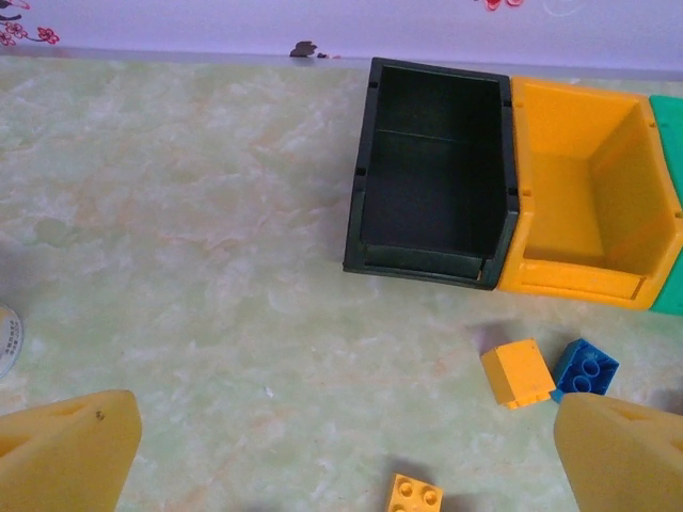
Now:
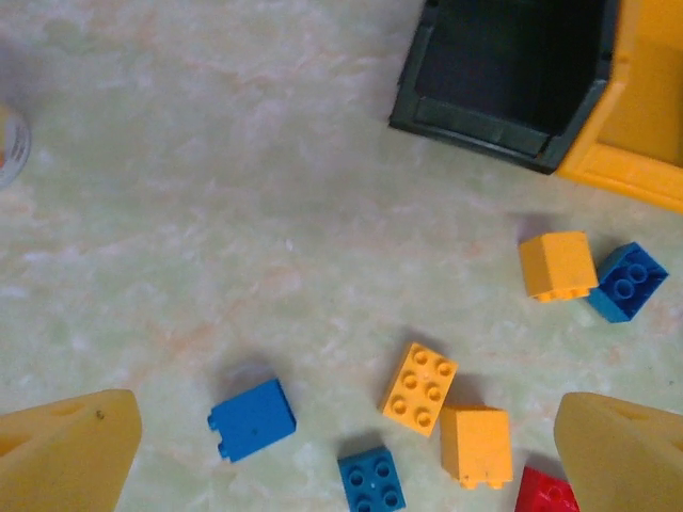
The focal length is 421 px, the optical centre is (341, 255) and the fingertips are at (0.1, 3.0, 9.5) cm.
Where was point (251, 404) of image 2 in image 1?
out of view
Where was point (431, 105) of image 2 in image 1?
[377, 248]
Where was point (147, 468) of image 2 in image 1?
out of view
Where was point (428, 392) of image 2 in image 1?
out of view
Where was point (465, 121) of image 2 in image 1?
[410, 257]
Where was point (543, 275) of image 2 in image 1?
[506, 385]
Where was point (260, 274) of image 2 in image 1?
[246, 426]
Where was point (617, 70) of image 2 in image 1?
[523, 202]
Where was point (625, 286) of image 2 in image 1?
[583, 382]
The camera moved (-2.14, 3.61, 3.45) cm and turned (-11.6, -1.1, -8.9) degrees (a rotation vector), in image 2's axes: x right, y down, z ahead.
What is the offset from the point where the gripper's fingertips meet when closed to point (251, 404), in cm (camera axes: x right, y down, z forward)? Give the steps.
Match in image 1: out of view, so can't triangulate
Estimated depth ≈ 23.4 cm
Right of the camera = (x − centre x) × depth ÷ focal length = (251 − 341) × 23.4 ÷ 421 = -5.0 cm
Down from the camera = (y − centre y) × depth ÷ focal length = (404 − 255) × 23.4 ÷ 421 = 8.3 cm
From the fingertips = (right, down, depth) − fingertips = (-5.0, 8.3, 23.4) − (0.1, 3.0, 9.5) = (-5.1, 5.3, 13.9) cm
Between the fingers? no
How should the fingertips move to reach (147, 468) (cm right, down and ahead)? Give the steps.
Match in image 1: out of view, so can't triangulate
Estimated depth ≈ 24.9 cm
Right of the camera ≈ -11.6 cm
Down from the camera ≈ 12.8 cm
From the fingertips = (right, down, depth) − fingertips = (-11.6, 12.8, 24.9) − (0.1, 3.0, 9.5) = (-11.7, 9.8, 15.4) cm
Between the fingers? no
